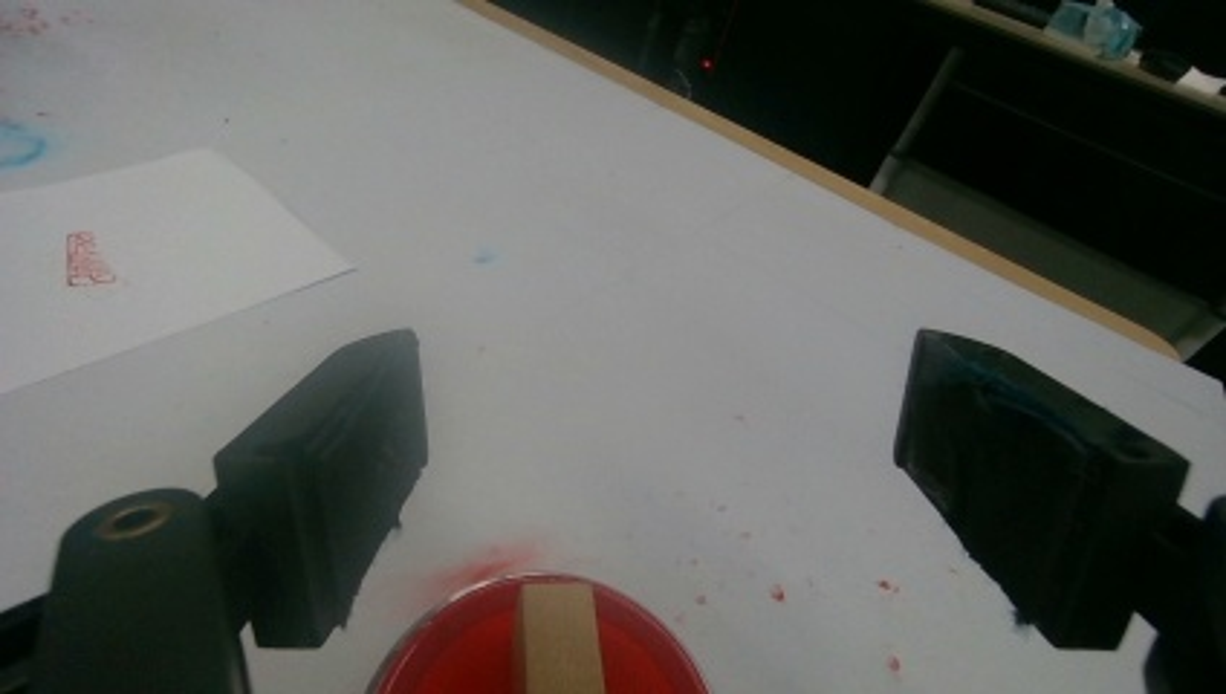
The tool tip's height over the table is 8.7 centimetres.
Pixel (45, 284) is 0.0 centimetres above the table.
